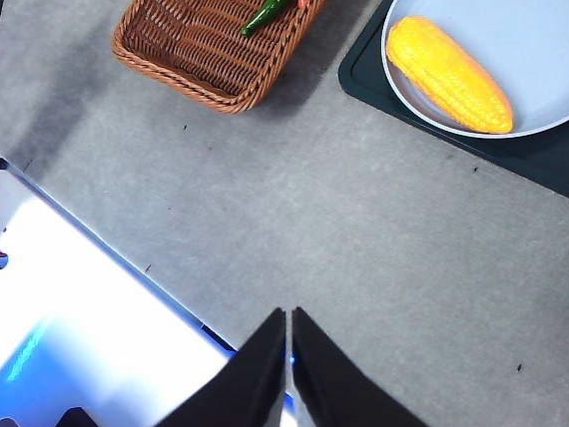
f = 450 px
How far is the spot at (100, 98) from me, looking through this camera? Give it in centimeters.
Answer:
54.6 centimeters
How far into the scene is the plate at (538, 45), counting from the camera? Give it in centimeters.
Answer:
39.7 centimeters
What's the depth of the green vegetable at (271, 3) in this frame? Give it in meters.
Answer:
0.463 meters
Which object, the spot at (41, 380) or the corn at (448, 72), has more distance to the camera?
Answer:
the spot at (41, 380)
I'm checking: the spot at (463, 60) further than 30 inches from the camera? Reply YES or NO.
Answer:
NO
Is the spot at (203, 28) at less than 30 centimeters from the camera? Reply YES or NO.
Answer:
NO
